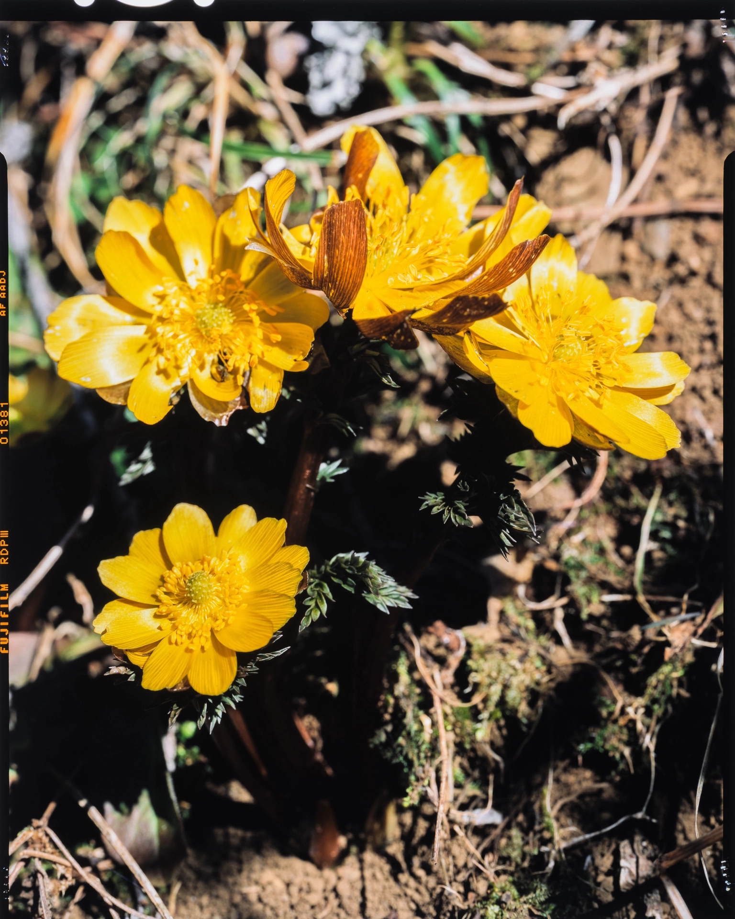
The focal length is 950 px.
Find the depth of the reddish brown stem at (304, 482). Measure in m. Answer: 0.133 meters.
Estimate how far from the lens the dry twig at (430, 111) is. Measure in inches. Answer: 7.5 inches.
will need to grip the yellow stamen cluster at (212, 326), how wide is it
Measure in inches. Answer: 0.7 inches.
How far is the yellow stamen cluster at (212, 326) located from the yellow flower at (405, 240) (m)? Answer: 0.030 meters.
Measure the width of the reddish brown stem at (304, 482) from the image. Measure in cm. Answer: 0.3 centimeters.
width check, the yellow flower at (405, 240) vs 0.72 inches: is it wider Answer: Yes.
